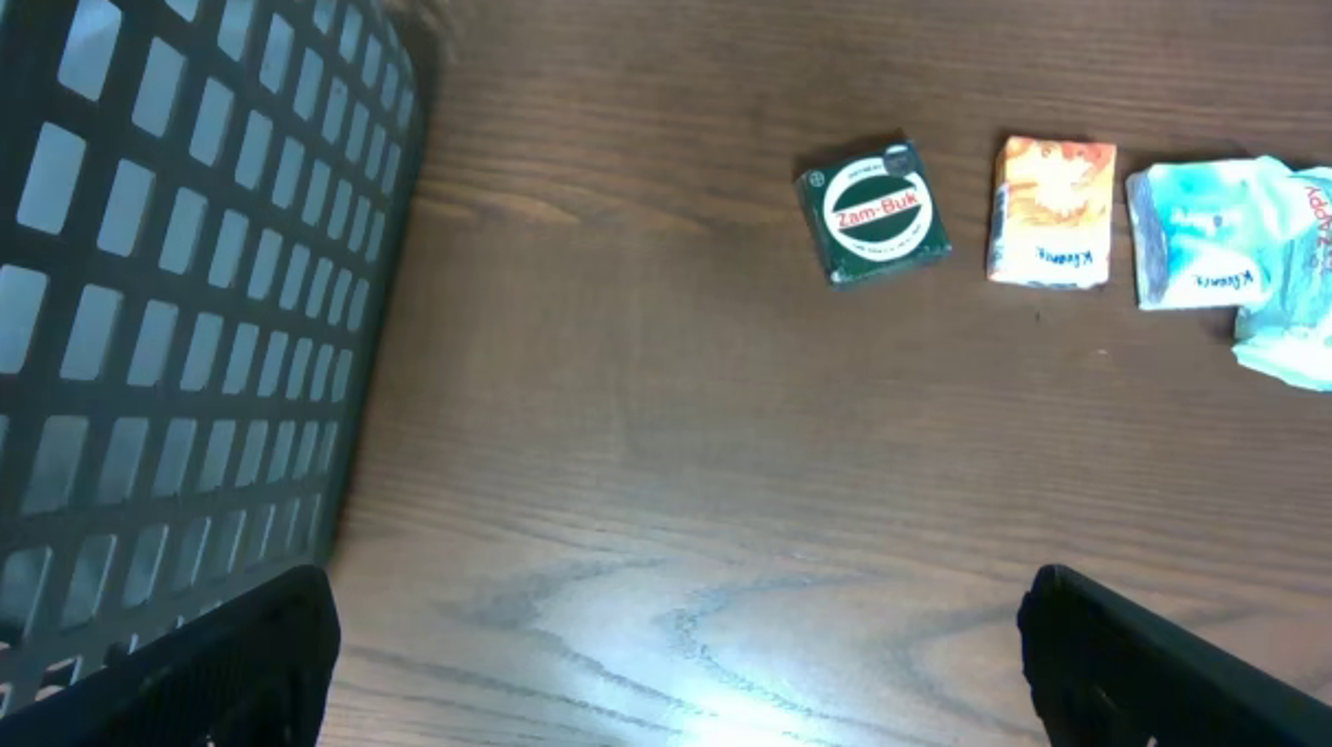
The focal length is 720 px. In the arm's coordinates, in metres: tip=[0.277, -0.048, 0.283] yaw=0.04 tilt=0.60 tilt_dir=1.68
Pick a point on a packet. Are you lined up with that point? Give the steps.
Packet: pixel (1049, 244)
Spot straight below the gripper: (693, 498)
Offset right in the image ≈ 0.182 m
Offset up in the image ≈ 0.130 m
Image right, in the arm's axes = (cos(yaw), sin(yaw)) = (cos(0.04), sin(0.04)) = (0.999, 0.040)
Image up, in the arm's axes = (-sin(yaw), cos(yaw)) = (-0.040, 0.999)
Move = offset right · image right + offset up · image up = 0.182 · (0.999, 0.040) + 0.130 · (-0.040, 0.999) = (0.177, 0.137) m
New position = tip + move = (0.277, -0.048) + (0.177, 0.137) = (0.454, 0.089) m
Distance to move = √(0.177² + 0.137²) = 0.224 m
Lined up (within 0.02 m)? 0.224 ≥ 0.02, so no
